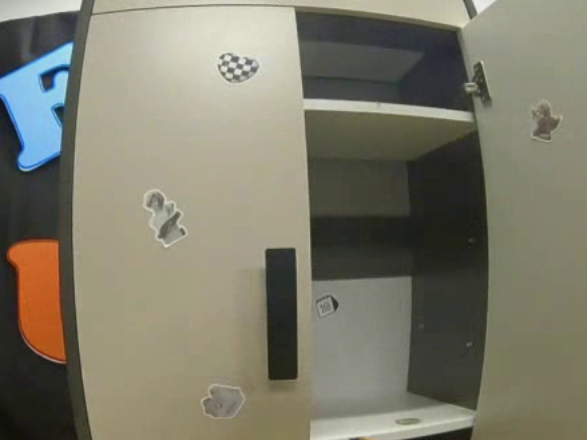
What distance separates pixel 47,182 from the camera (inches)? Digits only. 31.2
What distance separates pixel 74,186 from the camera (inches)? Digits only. 15.6
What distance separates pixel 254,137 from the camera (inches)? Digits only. 17.5
